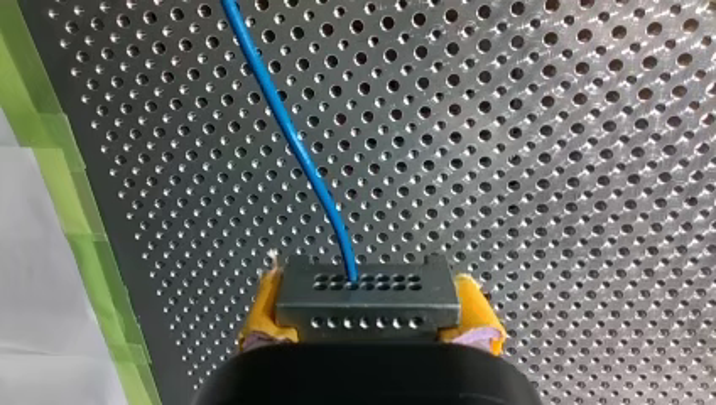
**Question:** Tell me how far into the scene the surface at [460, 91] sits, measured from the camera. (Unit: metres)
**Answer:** 0.343 metres

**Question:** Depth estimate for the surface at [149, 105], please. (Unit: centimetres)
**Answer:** 38.1 centimetres

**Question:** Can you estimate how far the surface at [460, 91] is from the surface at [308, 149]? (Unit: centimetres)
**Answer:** 11.7 centimetres

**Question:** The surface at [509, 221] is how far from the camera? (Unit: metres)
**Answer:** 0.386 metres

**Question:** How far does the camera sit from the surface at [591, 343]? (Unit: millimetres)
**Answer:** 432 millimetres

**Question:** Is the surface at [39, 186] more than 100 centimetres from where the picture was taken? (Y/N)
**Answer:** N

